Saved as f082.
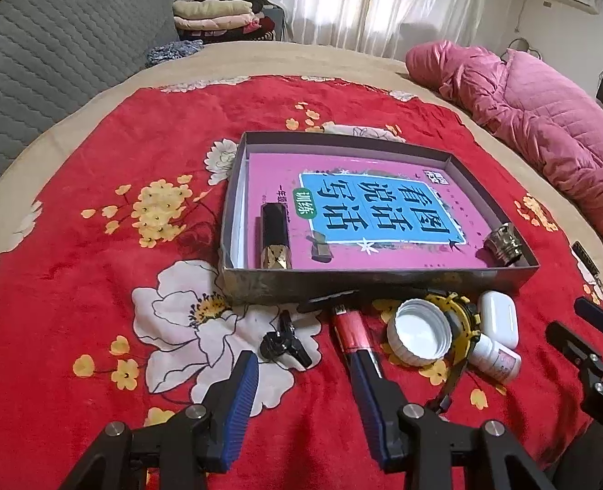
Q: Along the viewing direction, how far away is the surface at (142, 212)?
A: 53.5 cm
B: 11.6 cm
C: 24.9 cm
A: C
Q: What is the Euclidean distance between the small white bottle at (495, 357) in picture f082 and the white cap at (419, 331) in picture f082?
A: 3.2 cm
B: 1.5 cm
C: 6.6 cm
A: C
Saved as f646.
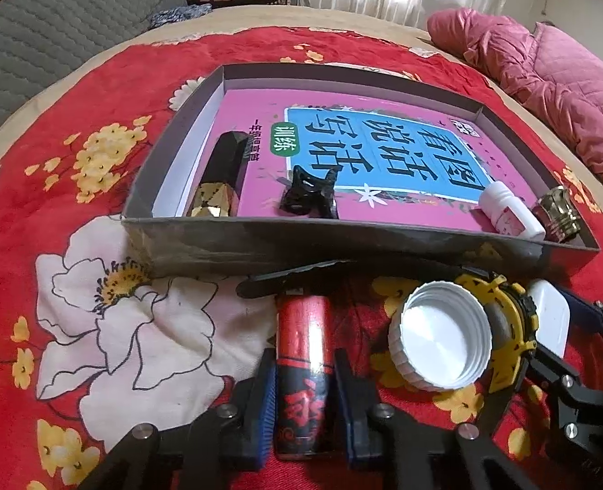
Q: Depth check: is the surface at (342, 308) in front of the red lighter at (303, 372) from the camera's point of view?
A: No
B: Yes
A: A
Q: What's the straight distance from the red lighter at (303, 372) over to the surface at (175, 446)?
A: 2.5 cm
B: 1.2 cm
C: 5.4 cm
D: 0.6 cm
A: C
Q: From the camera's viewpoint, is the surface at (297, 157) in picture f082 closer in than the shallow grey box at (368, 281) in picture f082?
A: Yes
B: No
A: B
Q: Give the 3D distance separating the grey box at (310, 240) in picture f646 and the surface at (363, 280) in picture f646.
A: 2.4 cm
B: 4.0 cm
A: B
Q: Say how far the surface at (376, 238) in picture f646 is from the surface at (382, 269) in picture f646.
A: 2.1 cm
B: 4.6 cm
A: A
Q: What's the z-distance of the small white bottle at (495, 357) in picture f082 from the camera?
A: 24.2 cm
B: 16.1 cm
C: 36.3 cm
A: B
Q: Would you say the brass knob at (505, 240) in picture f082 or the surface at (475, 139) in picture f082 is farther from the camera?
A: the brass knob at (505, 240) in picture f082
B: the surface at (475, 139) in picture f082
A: B
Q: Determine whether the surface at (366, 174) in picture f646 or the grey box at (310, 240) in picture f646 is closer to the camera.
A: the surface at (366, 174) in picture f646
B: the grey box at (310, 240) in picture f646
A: B
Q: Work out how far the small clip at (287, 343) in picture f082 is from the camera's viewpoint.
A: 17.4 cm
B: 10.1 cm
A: A
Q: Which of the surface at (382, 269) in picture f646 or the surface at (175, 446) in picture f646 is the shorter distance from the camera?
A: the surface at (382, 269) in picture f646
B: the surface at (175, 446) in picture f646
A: B
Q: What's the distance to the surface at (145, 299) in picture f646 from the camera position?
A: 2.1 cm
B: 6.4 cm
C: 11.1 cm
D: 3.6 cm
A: C
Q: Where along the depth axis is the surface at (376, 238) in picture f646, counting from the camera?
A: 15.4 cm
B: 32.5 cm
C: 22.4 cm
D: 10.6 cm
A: D
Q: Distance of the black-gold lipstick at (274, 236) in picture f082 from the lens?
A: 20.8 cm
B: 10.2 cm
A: A
